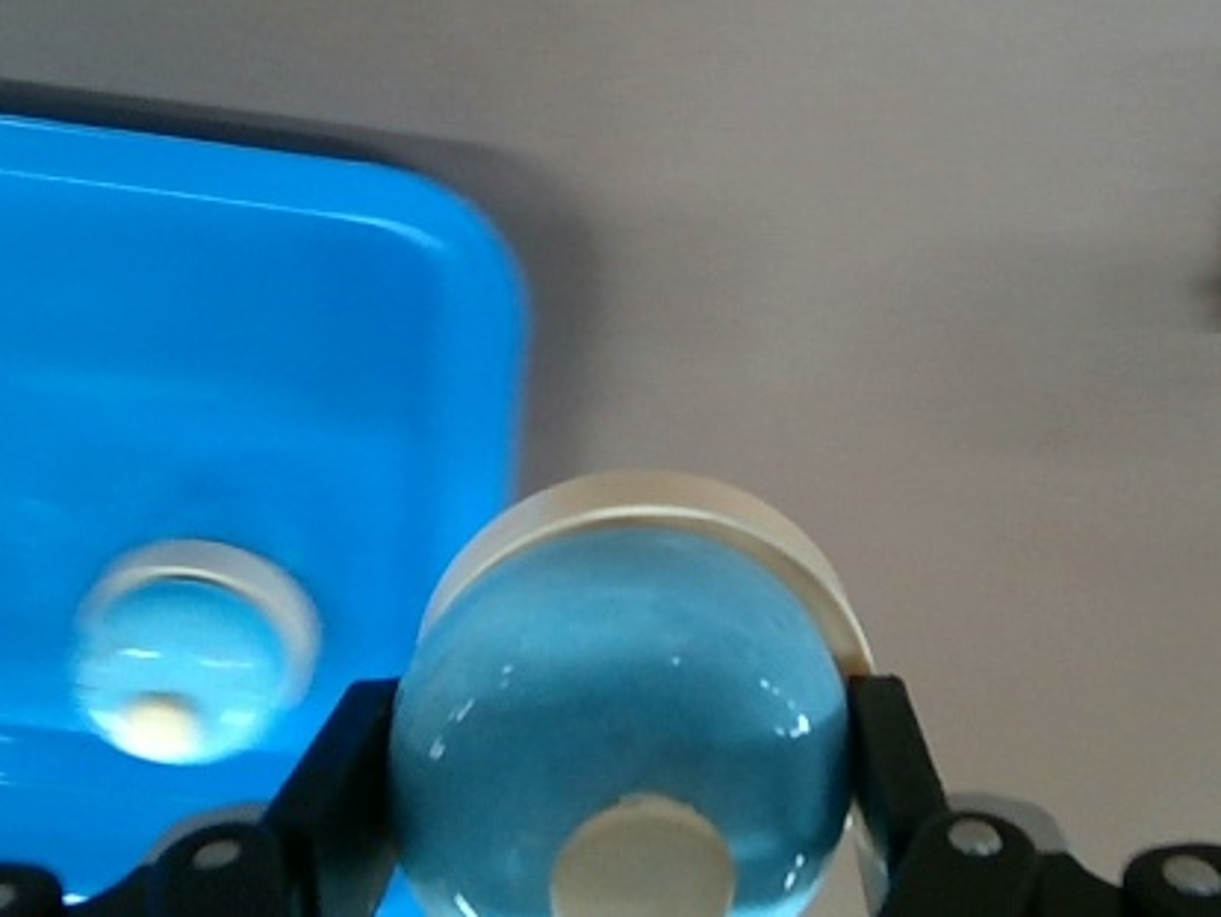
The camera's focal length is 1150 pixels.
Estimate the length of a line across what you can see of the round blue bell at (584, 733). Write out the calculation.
Real span ≈ 5.5 cm
Endpoints: (395, 706), (850, 772)
Apparent span = sqrt((850 - 395)^2 + (772 - 706)^2) = 460 px
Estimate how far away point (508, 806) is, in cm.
12.5
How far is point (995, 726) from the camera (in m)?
0.372
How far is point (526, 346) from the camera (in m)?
0.310
